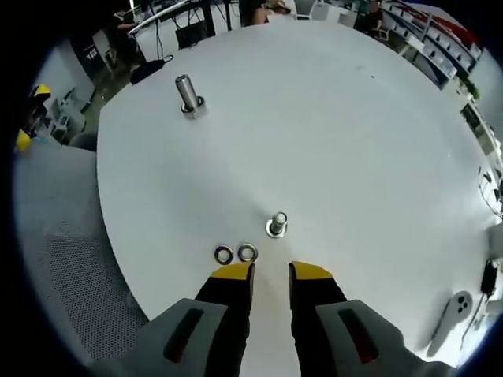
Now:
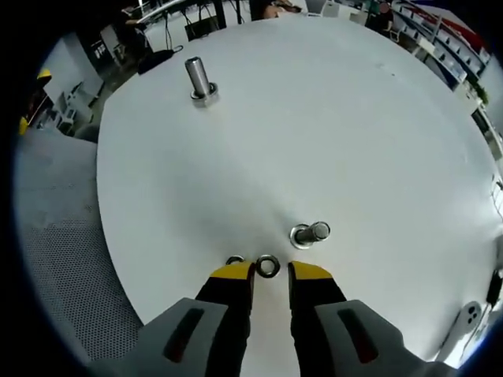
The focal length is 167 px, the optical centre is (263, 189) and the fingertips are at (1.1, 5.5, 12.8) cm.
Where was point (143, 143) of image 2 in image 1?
[140, 153]
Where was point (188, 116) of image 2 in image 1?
[179, 127]
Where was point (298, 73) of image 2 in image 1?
[279, 82]
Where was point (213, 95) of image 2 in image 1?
[201, 107]
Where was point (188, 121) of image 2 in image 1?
[178, 131]
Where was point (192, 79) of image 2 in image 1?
[182, 94]
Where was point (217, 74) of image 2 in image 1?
[205, 84]
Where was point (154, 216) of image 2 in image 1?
[153, 218]
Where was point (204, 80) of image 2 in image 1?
[192, 95]
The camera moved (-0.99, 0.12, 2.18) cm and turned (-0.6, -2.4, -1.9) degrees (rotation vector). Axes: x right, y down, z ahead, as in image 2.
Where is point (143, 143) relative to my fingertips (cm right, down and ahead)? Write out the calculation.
Match in image 1: (140, 153)
Lens distortion: too large to triangulate
Depth ≈ 17.2 cm
Right of the camera ≈ -15.7 cm
Down from the camera ≈ -6.0 cm
Offset = (right, down, depth) - fingertips = (-15.7, -6.0, 17.2) - (1.1, 5.5, 12.8) = (-16.8, -11.5, 4.4) cm
Between the fingers? no
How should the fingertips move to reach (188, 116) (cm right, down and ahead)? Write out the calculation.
Match in image 1: (179, 127)
Lens distortion: too large to triangulate
Depth ≈ 18.0 cm
Right of the camera ≈ -9.3 cm
Down from the camera ≈ -9.2 cm
Offset = (right, down, depth) - fingertips = (-9.3, -9.2, 18.0) - (1.1, 5.5, 12.8) = (-10.4, -14.7, 5.2) cm
Between the fingers? no
